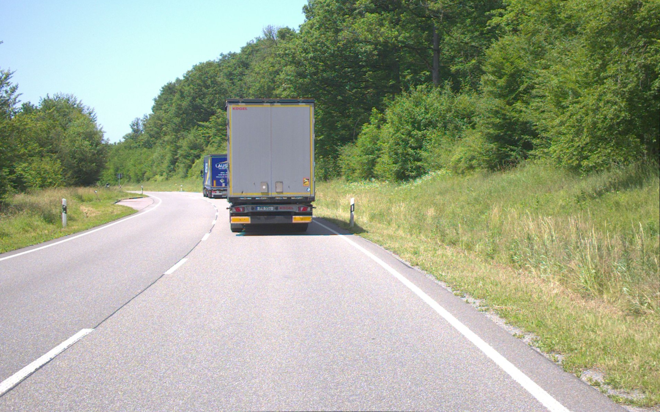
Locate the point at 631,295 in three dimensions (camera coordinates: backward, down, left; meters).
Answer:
(-15.58, 1.24, -4.02)

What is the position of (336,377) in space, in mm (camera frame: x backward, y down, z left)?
(-9356, 1387, -70)

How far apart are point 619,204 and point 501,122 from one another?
2320 cm

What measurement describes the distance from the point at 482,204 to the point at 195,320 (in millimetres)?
25248

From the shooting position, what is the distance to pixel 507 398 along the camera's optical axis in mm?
8349

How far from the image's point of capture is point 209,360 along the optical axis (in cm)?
1030

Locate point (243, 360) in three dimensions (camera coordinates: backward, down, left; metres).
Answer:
(-10.29, 1.38, 0.74)

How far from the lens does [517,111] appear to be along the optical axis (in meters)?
47.3

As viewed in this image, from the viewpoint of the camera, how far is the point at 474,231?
30467 mm

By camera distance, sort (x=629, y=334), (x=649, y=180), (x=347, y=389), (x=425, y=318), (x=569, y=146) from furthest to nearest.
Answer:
1. (x=569, y=146)
2. (x=649, y=180)
3. (x=425, y=318)
4. (x=629, y=334)
5. (x=347, y=389)

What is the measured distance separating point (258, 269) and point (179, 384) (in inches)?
471

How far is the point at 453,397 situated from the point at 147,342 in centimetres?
388

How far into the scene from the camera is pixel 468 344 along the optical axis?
11239 millimetres

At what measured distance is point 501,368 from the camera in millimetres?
9849

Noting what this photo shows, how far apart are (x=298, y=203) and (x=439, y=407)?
1124 inches

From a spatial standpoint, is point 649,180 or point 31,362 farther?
point 649,180

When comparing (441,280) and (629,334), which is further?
(441,280)

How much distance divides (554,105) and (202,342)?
29934mm

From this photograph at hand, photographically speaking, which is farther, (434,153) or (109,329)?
(434,153)

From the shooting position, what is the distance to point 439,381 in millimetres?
9226

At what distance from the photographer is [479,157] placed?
55557 millimetres

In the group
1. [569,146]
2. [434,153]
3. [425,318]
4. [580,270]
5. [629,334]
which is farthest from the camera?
[434,153]

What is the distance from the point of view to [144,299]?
51.6ft
